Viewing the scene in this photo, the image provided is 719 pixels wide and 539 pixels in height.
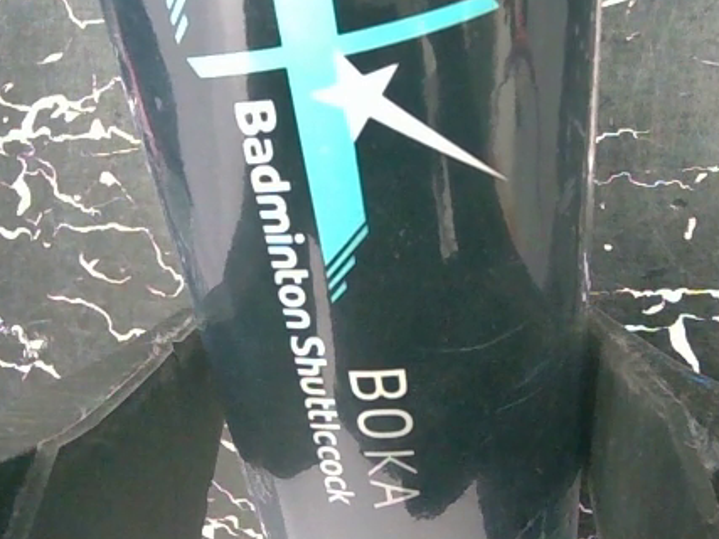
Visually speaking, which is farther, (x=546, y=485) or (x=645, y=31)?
(x=645, y=31)

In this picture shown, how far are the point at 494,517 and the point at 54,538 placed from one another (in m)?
0.063

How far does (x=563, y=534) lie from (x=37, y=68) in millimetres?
295

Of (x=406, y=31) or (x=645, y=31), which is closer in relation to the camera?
(x=406, y=31)

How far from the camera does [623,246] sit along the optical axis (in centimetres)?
23.4

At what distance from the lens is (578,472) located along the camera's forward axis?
12.9 cm

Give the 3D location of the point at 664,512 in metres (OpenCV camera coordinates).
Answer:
(0.040, 0.032, 0.094)

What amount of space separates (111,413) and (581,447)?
0.259ft

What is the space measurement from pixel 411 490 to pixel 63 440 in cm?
4.9

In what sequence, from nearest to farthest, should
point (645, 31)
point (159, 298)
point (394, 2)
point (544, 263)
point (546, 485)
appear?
point (394, 2) → point (544, 263) → point (546, 485) → point (645, 31) → point (159, 298)

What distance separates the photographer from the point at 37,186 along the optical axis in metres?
0.330

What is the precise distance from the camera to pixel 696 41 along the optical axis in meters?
0.219

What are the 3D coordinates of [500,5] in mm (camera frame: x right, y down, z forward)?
(15, -28, 74)

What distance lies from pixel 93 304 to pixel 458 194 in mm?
271

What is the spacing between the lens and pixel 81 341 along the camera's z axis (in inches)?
12.89

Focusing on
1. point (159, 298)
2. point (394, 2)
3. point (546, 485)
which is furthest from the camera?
point (159, 298)

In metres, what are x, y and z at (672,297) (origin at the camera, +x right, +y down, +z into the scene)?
(0.101, 0.009, 0.229)

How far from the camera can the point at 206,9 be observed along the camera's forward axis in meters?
0.075

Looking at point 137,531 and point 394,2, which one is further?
point 137,531

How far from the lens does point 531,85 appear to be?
0.265ft

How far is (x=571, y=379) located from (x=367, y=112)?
0.188 ft

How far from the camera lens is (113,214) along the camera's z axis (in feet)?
1.033

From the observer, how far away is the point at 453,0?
0.072 meters
